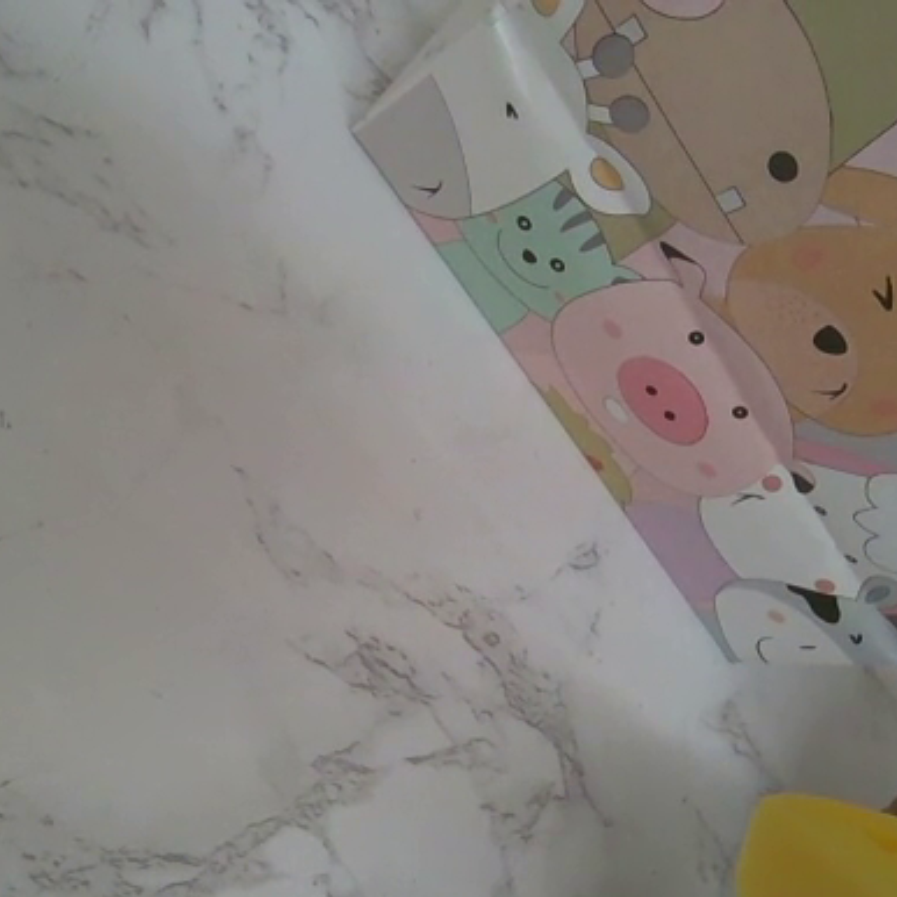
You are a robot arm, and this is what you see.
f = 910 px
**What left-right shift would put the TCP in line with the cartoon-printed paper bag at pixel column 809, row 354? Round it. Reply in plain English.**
Approximately 0.10 m right.

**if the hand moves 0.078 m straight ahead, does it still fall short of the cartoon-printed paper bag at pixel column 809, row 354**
Yes.

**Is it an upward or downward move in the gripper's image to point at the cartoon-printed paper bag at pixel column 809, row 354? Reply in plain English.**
Nudge it up.

